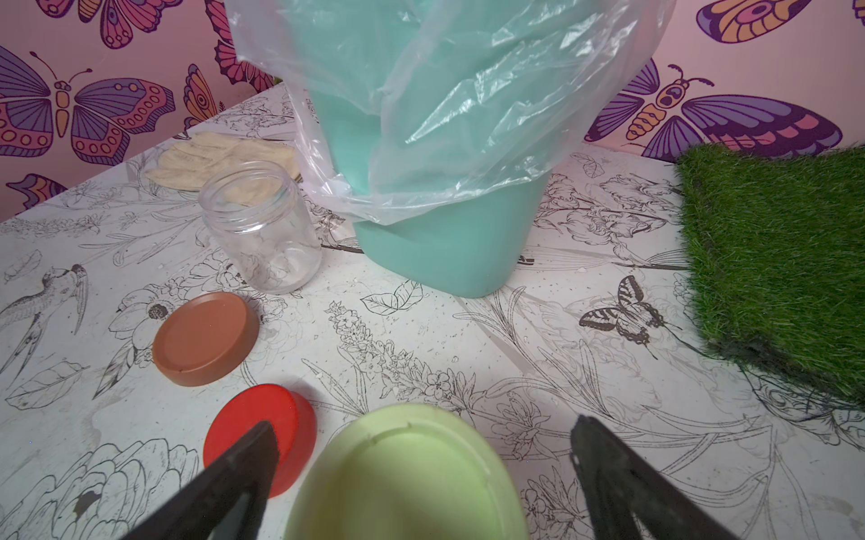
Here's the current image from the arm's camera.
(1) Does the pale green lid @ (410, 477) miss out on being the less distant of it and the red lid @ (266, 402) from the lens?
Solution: no
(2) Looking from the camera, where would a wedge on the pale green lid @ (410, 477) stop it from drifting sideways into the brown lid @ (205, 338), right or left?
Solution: left
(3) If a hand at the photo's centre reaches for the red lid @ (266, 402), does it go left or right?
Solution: left
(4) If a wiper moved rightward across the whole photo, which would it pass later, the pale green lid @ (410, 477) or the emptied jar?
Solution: the pale green lid
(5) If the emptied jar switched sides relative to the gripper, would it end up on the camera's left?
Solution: no
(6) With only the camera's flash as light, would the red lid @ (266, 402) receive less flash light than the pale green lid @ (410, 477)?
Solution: yes
